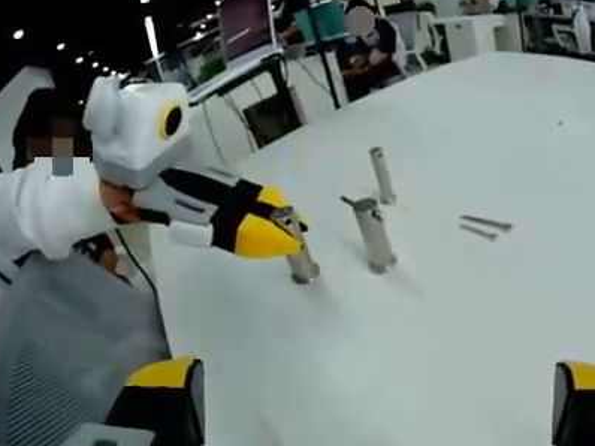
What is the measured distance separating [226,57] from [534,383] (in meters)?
1.09

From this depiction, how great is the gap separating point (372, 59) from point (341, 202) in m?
2.31

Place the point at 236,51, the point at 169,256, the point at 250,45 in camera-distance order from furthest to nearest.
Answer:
the point at 236,51 > the point at 250,45 > the point at 169,256

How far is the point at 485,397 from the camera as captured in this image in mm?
142

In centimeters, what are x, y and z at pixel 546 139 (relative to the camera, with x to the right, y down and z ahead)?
(32.9, -11.7, 31.9)

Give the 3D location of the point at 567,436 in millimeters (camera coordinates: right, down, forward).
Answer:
(70, 62, 48)

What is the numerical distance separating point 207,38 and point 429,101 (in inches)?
193.90

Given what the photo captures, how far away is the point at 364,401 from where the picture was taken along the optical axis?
0.578 feet

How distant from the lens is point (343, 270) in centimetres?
28.3

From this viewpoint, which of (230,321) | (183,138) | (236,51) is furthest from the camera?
(236,51)

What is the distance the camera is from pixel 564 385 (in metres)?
0.07

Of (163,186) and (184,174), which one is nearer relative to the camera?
(163,186)

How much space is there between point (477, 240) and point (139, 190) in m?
0.28

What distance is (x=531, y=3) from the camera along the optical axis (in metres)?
2.27

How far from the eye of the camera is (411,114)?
53.5 centimetres

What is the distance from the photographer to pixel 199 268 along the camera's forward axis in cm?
37.8

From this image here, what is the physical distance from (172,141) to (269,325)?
0.555 feet

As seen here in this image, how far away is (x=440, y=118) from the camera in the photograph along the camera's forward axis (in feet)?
1.58

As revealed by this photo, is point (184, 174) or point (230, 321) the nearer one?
point (184, 174)

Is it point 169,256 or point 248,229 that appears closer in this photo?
point 248,229

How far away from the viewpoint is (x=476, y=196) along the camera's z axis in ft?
0.94

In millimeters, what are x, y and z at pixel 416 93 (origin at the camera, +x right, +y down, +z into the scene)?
(259, -298, 639)

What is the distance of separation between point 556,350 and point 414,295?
117 mm
